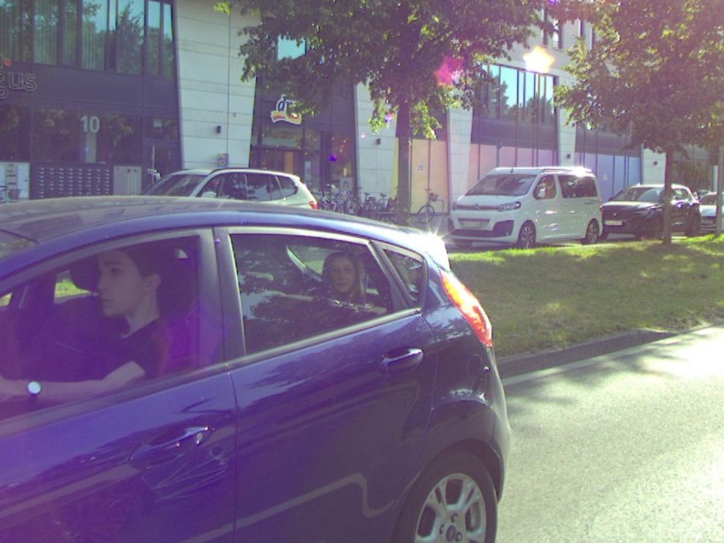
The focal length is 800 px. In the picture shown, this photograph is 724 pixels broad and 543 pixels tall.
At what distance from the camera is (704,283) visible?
13.3 meters

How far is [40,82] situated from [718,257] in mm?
17541

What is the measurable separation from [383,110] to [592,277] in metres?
4.49

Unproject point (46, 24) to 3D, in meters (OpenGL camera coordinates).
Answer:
(-8.90, 6.70, -21.12)

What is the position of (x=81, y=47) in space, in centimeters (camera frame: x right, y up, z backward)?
(-818, 627, -2199)

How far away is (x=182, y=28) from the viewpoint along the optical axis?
24.4 meters

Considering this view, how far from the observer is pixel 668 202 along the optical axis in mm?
20236

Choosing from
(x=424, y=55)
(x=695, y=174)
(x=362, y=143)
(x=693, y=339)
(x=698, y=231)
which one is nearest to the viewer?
(x=693, y=339)

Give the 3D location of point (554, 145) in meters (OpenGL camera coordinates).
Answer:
(9.78, 6.28, -41.91)

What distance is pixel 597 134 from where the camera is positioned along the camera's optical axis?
45.1 metres

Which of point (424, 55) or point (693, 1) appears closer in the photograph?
point (424, 55)

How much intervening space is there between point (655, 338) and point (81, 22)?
18.8 metres

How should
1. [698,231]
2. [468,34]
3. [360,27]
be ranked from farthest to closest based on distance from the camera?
[698,231]
[360,27]
[468,34]

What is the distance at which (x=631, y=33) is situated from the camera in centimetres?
1899

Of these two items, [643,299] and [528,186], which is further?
[528,186]

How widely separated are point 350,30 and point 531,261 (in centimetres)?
635

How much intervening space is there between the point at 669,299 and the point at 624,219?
12806mm

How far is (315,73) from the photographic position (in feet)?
38.1

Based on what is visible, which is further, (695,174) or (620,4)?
(695,174)

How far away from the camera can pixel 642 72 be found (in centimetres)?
1874

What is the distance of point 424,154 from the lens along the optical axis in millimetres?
34169

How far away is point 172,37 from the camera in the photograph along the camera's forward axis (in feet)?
79.4

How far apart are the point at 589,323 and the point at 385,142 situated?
79.0ft
